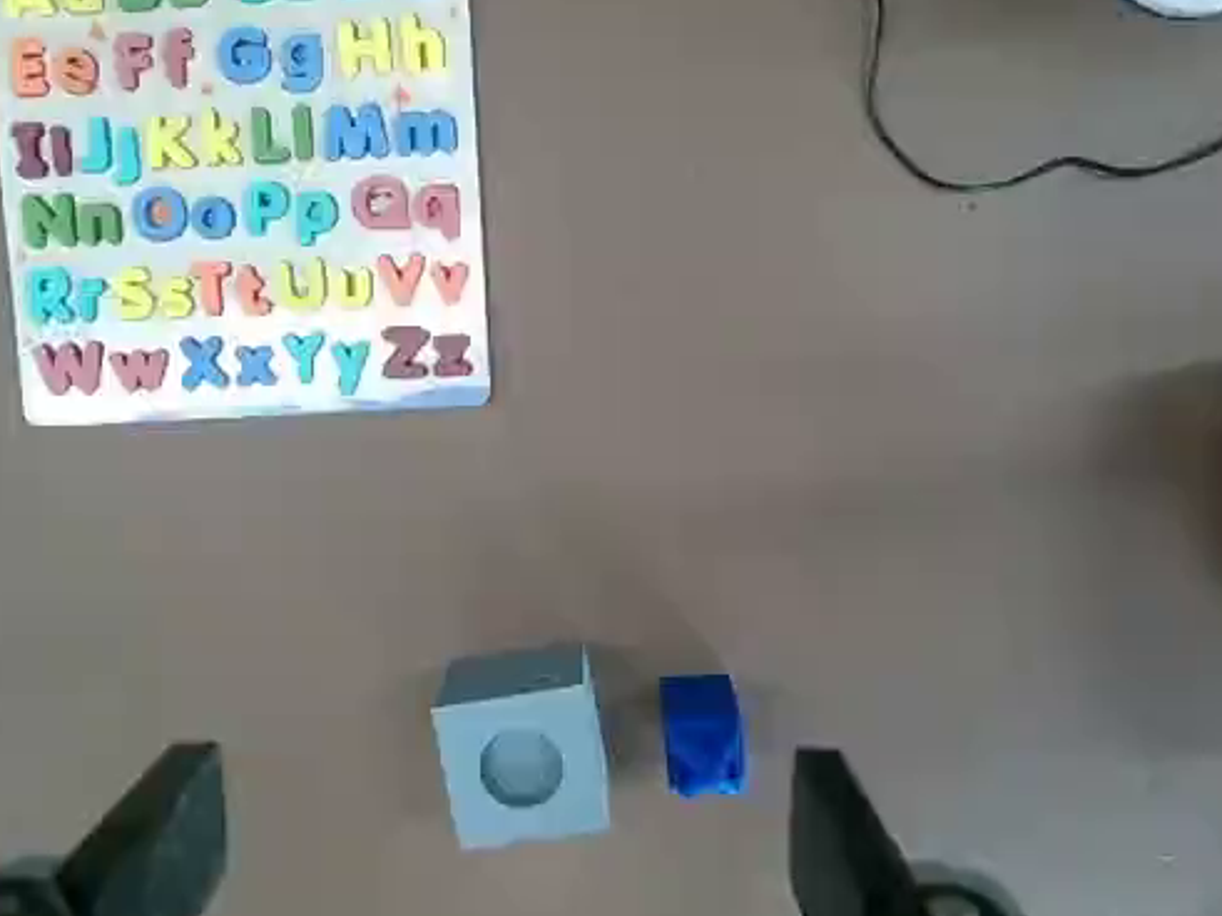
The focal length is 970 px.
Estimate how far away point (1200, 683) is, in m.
0.63
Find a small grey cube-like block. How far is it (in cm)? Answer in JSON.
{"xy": [518, 733], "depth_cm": 57.3}
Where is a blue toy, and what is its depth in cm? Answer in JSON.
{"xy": [700, 715], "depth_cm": 57.4}
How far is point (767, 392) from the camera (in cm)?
61.1
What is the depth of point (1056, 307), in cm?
60.0
